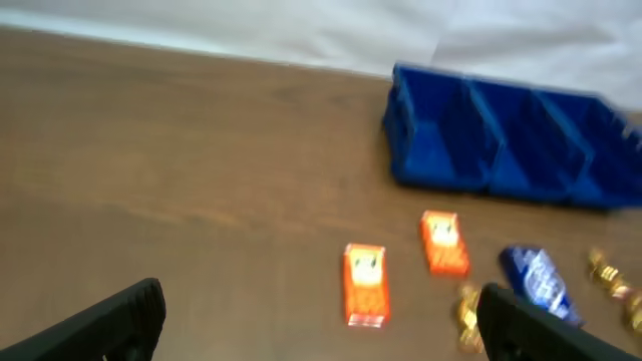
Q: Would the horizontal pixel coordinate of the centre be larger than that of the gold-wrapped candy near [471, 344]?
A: no
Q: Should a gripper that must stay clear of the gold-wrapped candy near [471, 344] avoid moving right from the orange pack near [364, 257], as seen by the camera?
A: yes
